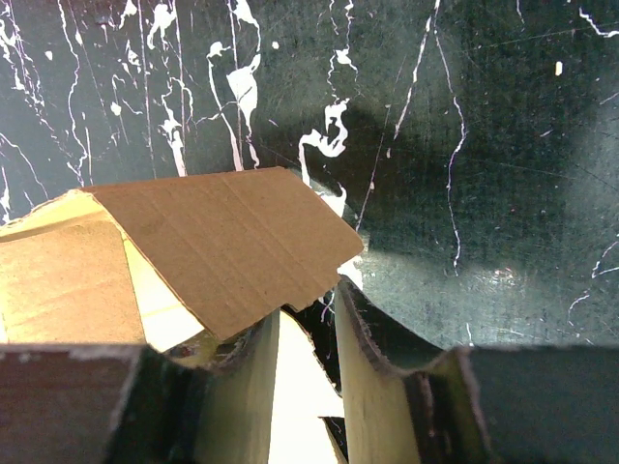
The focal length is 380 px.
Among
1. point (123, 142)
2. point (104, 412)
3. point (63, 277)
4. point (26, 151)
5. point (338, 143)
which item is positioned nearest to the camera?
point (104, 412)

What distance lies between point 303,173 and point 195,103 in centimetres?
6.0

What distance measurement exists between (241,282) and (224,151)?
0.305 feet

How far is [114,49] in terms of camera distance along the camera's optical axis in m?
0.179

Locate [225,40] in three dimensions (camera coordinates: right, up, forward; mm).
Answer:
(-36, 80, 154)

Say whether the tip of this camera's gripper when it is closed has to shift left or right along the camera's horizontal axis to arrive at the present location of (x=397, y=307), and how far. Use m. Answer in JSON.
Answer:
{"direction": "right", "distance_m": 0.039}

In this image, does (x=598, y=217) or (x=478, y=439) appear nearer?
(x=478, y=439)

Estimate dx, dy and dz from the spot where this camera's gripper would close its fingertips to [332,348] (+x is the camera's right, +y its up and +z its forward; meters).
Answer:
(0.011, -0.038, 0.045)

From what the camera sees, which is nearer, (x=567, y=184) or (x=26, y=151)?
(x=567, y=184)

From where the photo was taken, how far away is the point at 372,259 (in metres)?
0.165

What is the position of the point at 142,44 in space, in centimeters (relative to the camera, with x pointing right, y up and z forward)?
(-7.8, 8.7, 17.1)

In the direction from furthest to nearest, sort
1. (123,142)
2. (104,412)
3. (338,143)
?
1. (123,142)
2. (338,143)
3. (104,412)

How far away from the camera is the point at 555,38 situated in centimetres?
11.0

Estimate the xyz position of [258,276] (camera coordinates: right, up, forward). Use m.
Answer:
(-0.015, -0.011, 0.106)

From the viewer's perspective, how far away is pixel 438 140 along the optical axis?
0.135 metres

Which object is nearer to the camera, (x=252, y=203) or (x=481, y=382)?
(x=481, y=382)

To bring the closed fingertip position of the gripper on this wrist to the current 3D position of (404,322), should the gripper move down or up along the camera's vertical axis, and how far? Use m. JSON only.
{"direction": "down", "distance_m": 0.019}

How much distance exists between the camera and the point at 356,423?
0.084 metres

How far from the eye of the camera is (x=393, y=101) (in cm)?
13.6

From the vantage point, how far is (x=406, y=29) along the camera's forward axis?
0.411 ft

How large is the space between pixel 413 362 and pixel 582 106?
10.1 centimetres

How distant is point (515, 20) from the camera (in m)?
0.113

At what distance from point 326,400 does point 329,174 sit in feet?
0.418

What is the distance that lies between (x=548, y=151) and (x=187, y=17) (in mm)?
148

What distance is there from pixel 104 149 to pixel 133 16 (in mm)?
73

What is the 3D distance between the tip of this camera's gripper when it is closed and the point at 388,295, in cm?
4.1

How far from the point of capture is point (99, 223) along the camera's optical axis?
12.4cm
